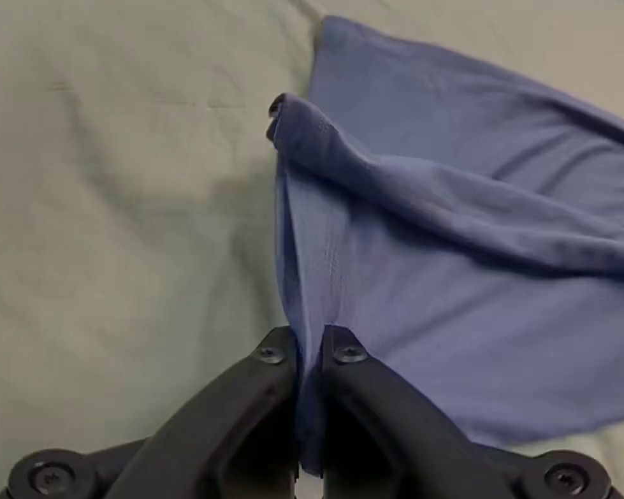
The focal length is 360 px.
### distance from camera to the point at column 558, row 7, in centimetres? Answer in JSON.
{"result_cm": 40.6}

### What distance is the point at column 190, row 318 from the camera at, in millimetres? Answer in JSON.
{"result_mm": 154}

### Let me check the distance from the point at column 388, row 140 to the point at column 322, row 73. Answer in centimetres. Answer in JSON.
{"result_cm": 7.3}

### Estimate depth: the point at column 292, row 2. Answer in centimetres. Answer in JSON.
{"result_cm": 28.1}

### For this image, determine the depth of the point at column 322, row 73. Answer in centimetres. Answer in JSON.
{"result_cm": 22.8}

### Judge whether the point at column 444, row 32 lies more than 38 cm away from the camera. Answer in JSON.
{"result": false}

